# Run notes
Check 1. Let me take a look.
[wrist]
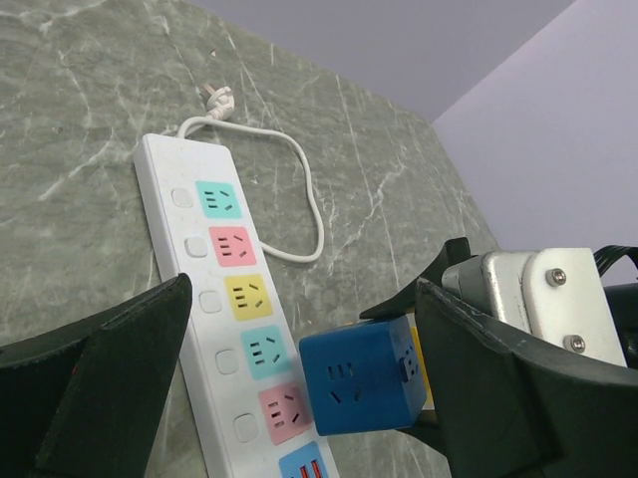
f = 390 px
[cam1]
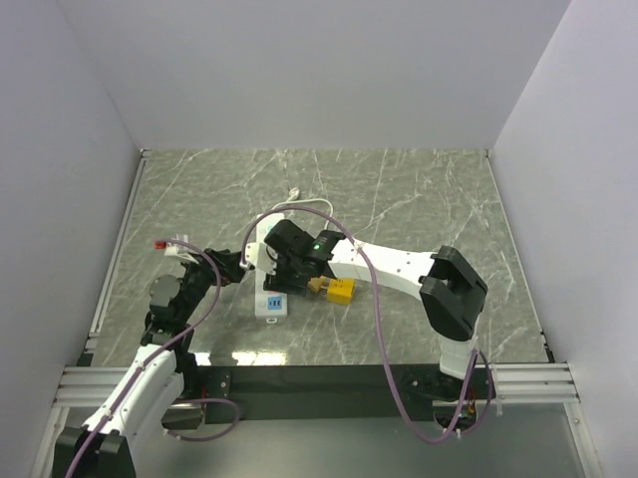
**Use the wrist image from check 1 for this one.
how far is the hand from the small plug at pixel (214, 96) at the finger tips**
0.320 m

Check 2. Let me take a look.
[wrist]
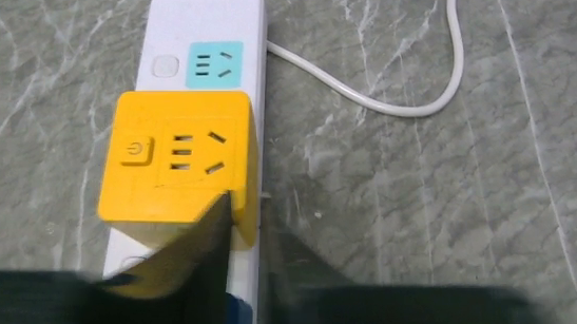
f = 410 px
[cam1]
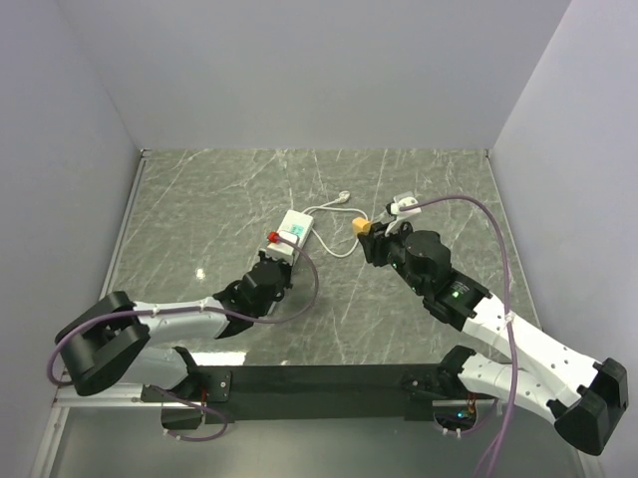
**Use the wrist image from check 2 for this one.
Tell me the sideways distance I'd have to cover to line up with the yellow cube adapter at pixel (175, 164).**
left: 0.030 m

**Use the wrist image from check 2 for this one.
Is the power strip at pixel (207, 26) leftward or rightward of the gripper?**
left

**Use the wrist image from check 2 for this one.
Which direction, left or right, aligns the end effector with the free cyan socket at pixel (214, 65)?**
left

